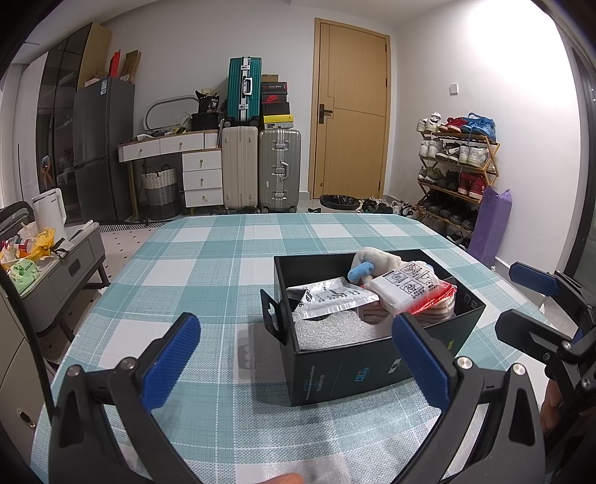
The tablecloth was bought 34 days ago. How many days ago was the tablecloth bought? It was bought 34 days ago.
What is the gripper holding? The gripper isn't holding anything.
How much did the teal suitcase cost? Can't tell from the photo.
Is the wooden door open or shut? Shut.
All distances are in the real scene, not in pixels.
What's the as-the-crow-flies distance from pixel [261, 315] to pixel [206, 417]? 131 millimetres
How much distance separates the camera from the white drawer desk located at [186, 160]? 1624 millimetres
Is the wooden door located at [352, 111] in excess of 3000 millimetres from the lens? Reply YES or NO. NO
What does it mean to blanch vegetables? Boil briefly, then chill in ice water.
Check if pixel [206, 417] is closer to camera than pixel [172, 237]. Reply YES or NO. YES
